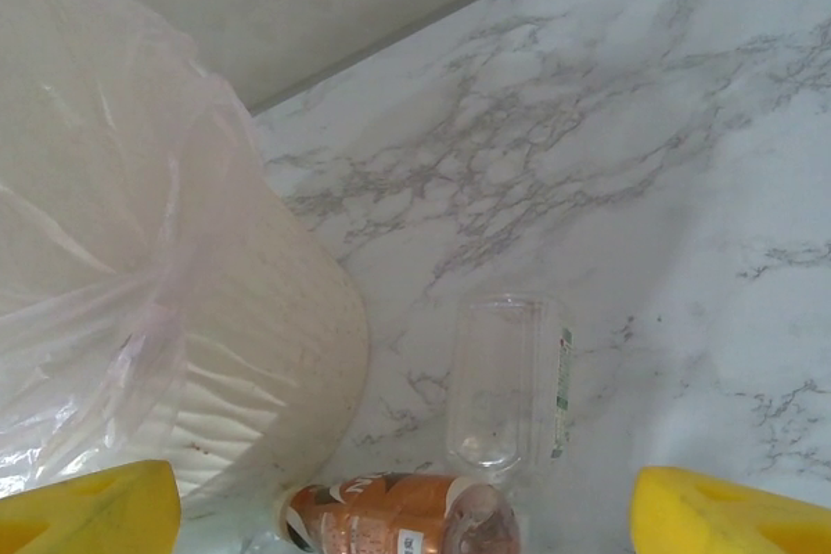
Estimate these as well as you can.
Q: Moving from the thin liner located at (85,154) to the copper-brown bottle located at (402,529), does the horizontal pixel coordinate increase?
A: yes
Q: If we keep only the pixel columns to the right of the copper-brown bottle located at (402,529)'s center, is the thin liner located at (85,154)'s center kept?
A: no
Q: With scissors working down from the picture's top, which of the copper-brown bottle located at (402,529) or the thin liner located at (85,154) do they reach first?
A: the thin liner
